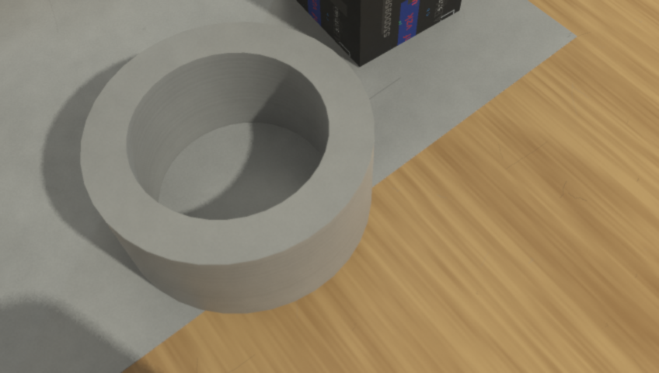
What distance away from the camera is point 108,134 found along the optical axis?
0.248 m

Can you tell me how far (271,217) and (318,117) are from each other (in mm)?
61

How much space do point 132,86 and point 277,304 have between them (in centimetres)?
10.3

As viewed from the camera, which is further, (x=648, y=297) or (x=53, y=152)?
(x=53, y=152)

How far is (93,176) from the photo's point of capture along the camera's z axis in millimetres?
238

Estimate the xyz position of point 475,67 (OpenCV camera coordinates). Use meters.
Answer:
(0.071, -0.058, 0.321)

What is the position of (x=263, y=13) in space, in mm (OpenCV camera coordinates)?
(-34, -90, 343)

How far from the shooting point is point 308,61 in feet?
0.863

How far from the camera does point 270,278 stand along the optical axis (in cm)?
23.7

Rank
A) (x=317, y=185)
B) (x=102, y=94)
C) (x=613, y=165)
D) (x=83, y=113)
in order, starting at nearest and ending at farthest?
(x=317, y=185) → (x=102, y=94) → (x=613, y=165) → (x=83, y=113)

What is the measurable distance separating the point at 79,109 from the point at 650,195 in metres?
0.261

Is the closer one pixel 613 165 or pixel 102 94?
pixel 102 94

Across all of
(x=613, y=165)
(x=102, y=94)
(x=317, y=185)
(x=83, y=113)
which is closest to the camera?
(x=317, y=185)

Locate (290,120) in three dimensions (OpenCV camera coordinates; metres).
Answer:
(-0.018, -0.030, 0.297)

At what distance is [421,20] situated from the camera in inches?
12.76

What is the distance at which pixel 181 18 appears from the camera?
343 mm

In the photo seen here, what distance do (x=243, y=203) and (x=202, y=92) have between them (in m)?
0.051

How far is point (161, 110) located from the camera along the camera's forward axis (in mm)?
272

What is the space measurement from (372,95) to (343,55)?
0.029m

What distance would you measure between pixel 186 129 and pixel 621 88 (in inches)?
8.01

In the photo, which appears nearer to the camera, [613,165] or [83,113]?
[613,165]

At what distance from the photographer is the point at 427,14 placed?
0.323 meters

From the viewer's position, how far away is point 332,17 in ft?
1.044
